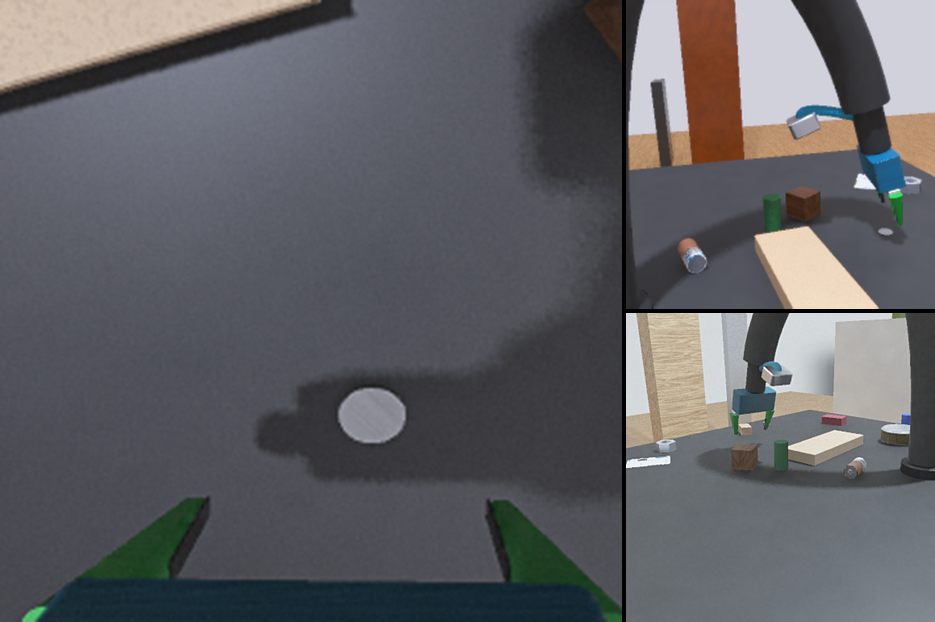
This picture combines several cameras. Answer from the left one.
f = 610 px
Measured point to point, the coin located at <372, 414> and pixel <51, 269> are ten centimetres apart.
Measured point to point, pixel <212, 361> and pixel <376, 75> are ten centimetres apart.
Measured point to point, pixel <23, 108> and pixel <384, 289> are eleven centimetres apart.
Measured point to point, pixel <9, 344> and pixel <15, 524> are seven centimetres apart.
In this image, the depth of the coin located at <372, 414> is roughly nineteen centimetres.
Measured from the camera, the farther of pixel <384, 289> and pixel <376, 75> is pixel <384, 289>.
